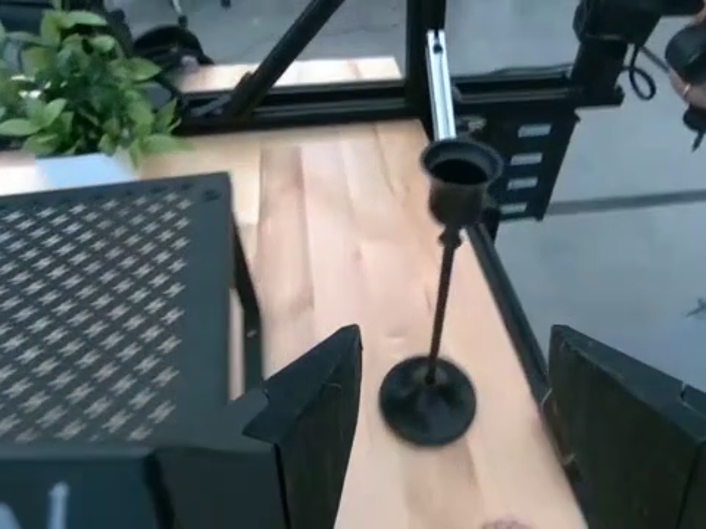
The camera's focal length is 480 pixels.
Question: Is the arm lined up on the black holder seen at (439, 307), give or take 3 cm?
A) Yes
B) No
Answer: B)

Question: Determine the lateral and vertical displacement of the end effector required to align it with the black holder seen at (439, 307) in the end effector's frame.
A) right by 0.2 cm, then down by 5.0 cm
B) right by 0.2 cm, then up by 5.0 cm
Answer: A)

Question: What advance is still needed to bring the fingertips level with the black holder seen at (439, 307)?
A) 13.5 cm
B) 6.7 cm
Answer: A)

